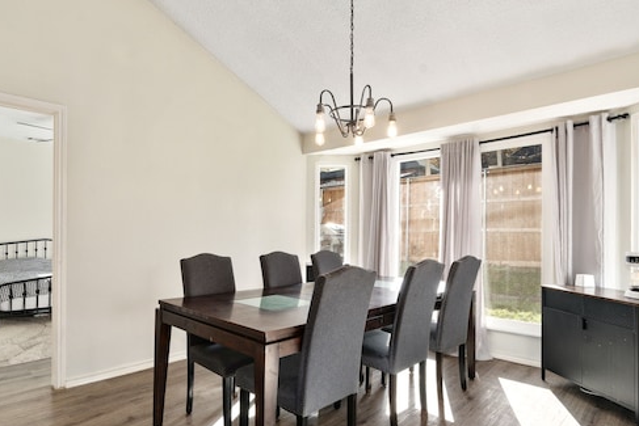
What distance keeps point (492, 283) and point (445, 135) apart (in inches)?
63.0

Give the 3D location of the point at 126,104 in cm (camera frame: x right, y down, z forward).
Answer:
(-170, -95, 347)

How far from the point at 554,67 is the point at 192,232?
3418 millimetres

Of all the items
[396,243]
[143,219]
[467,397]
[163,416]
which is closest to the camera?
[163,416]

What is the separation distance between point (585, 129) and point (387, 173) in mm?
1941

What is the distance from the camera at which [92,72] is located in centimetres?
326

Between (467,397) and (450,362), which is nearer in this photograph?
(467,397)

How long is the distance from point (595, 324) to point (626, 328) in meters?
0.26

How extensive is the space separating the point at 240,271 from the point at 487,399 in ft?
8.71

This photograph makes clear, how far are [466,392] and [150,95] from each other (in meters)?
3.70

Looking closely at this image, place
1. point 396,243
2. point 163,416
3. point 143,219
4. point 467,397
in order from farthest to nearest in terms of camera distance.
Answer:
point 396,243 > point 143,219 > point 467,397 > point 163,416

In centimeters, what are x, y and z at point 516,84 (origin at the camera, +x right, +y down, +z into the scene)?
(164, -107, 349)

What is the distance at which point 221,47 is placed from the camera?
13.2 ft

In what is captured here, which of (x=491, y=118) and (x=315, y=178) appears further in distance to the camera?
(x=315, y=178)

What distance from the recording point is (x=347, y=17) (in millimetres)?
3248

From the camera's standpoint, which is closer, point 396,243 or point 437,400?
point 437,400

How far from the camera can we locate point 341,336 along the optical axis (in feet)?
6.69

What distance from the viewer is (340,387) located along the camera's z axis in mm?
2073

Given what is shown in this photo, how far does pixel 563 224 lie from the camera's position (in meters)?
3.59

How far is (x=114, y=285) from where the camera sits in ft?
10.9

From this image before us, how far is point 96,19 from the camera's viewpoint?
3.29 metres

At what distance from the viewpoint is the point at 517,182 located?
13.3 feet

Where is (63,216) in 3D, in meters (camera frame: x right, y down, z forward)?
(-2.00, 0.03, 3.04)
